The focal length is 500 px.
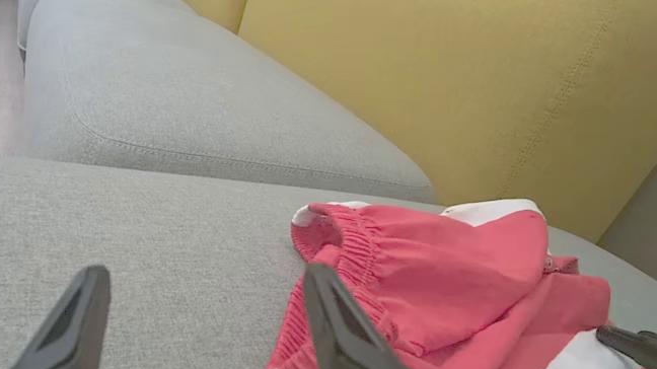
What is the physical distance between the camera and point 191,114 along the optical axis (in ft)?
1.959

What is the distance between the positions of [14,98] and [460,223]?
1.415 meters

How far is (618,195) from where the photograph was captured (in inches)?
35.44

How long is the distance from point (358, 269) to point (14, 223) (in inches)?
7.01

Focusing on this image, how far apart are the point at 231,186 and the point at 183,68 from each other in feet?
1.324

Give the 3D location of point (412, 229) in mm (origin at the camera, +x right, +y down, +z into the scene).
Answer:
(45, 26, 294)

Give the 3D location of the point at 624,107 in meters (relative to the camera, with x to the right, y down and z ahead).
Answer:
(0.393, -0.100, 0.796)

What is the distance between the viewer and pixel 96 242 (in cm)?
24.1

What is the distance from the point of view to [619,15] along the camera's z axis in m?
0.748

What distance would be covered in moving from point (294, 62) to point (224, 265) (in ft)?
3.525

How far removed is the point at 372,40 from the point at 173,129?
60.0cm

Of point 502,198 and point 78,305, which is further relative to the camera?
point 502,198

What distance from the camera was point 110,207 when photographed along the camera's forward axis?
28.5cm

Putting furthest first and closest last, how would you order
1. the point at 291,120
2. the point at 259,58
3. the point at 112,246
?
the point at 259,58 > the point at 291,120 > the point at 112,246

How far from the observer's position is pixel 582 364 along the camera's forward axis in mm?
294

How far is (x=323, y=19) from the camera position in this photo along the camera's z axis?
1215mm

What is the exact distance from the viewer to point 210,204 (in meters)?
0.341

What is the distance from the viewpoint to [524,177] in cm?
79.8

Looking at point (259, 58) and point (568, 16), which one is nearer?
point (568, 16)

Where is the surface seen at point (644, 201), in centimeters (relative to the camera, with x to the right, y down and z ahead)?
(50.4, 3.3, 94.2)

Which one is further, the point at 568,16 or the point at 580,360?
the point at 568,16

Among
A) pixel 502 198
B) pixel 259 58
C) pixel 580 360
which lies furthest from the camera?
pixel 259 58

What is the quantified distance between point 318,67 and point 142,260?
1005 millimetres
